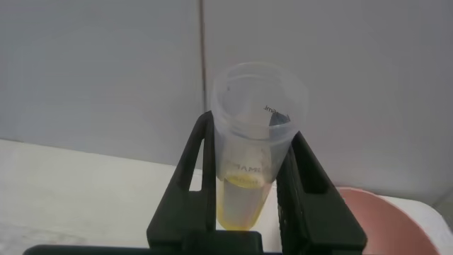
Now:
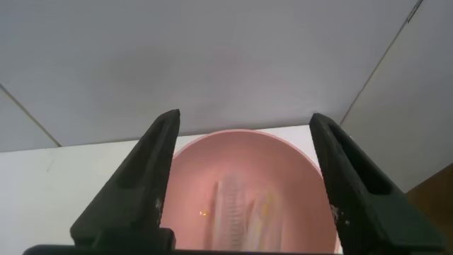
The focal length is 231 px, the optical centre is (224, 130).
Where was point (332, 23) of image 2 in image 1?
[439, 129]
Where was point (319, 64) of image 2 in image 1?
[422, 154]
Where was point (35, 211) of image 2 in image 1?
hidden
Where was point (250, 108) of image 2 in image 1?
[354, 175]
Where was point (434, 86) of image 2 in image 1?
out of view
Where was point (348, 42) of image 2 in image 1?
[451, 143]
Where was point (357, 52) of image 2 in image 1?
out of view
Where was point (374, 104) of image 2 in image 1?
out of view
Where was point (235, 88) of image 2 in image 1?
[349, 158]
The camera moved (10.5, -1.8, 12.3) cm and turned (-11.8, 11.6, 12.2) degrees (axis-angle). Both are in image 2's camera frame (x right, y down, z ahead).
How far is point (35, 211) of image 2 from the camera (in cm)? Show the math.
Same point in image 1: hidden, so can't triangulate
Depth by eye: about 24.7 cm
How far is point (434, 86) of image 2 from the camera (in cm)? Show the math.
Same point in image 1: out of view, so can't triangulate
Depth by eye: about 31.3 cm
